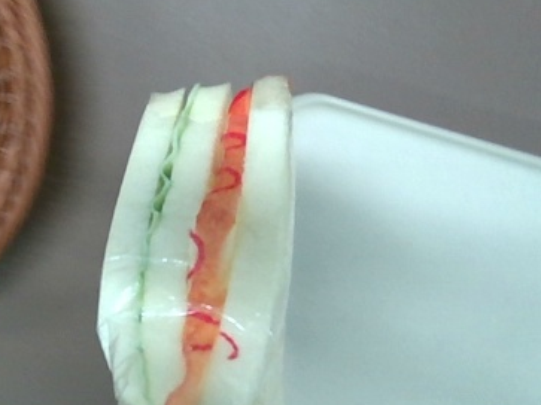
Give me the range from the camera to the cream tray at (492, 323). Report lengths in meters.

It's roughly 0.382 m from the lens.

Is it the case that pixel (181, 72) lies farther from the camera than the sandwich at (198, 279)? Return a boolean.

true

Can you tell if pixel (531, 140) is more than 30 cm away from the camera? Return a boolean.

true

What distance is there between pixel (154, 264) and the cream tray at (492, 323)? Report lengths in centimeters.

About 30.2 cm, straight-line.

